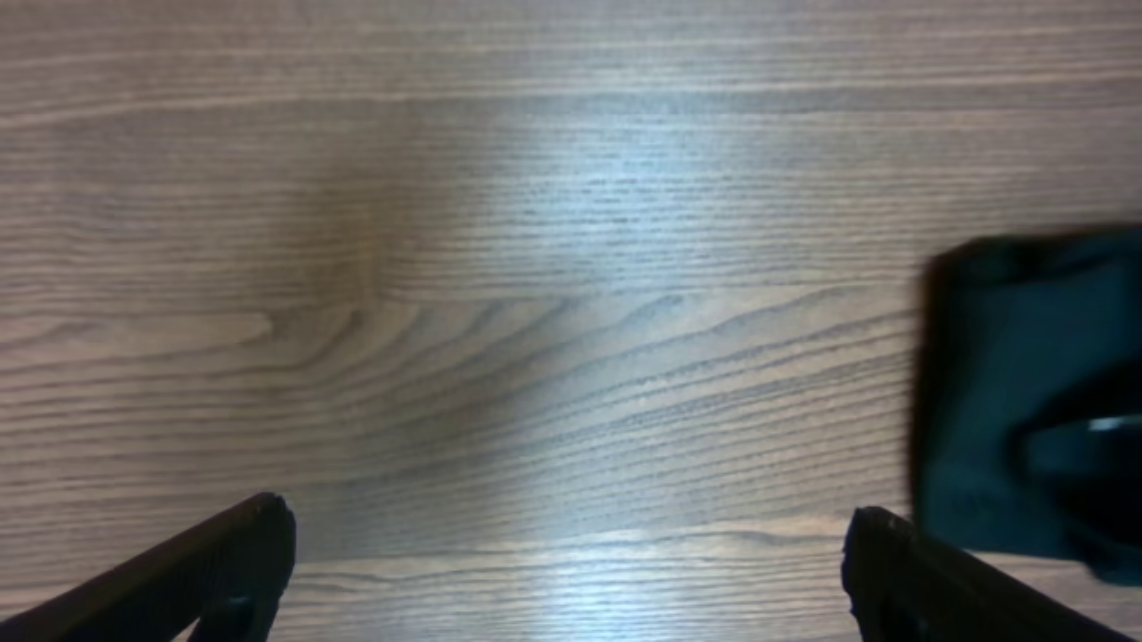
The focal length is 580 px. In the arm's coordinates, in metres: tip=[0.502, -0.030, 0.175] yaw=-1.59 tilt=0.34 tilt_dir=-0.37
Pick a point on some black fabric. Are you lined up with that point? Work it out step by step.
Black fabric: pixel (1028, 389)
Spot straight below the gripper: (526, 342)
Error right in the picture ≈ 0.252 m
Error up in the picture ≈ -0.025 m
Picture right, in the arm's axes = (cos(yaw), sin(yaw)) = (cos(-1.59), sin(-1.59)) = (-0.019, -1.000)
Picture up, in the arm's axes = (-sin(yaw), cos(yaw)) = (1.000, -0.019)
Move = error right * picture right + error up * picture up = 0.252 * (-0.019, -1.000) + (-0.025) * (1.000, -0.019) = (-0.030, -0.252) m
Goal = tip + move = (0.502, -0.030) + (-0.030, -0.252) = (0.472, -0.282) m
Length of the move = sqrt((-0.030)^2 + (-0.252)^2) = 0.254 m
Lined up (within 0.02 m)? 0.254 >= 0.02, so no
